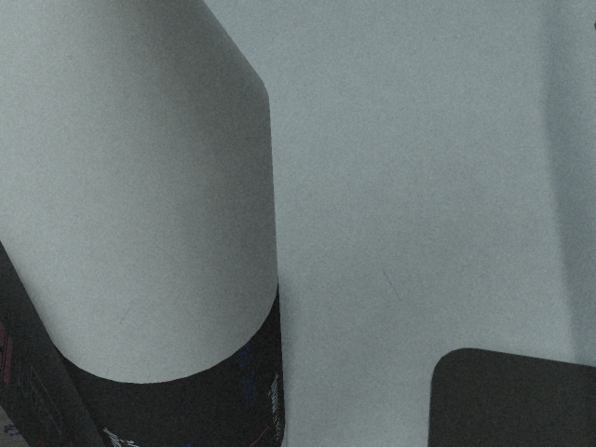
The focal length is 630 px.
1. Depth of pixel (x=151, y=210) from the viewer? Report lengths in cm. Roughly is fine. Reply in plain English.
Somewhere near 15 cm.
2. Say the depth of pixel (x=496, y=438). Report lengths in cm. Roughly is fine. Reply in plain English.
It's about 35 cm away.
3. Give me the depth of pixel (x=268, y=297). Report lengths in cm. Roughly is fine. Reply in plain English.
I'd say 22 cm.
4. Is pixel (x=151, y=397) out past 37 cm from the camera? (yes/no)
no
5. Check whether the distance from the camera to pixel (x=68, y=323) exceeds 40 cm. (yes/no)
no
6. Is pixel (x=521, y=98) farther from the camera than pixel (x=84, y=322), or is it the other way around? Reply in plain English.
That would be pixel (x=521, y=98).
7. Based on this photo, what's the distance between pixel (x=496, y=438) and pixel (x=268, y=297)? Report lengths in cm. Roughly is fine. Reply in plain English.
20 cm
8. How long would a straight line from pixel (x=521, y=98) to pixel (x=68, y=323) be? Report lengths in cm. Roughly is fine. Reply in plain English.
That's roughly 51 cm.
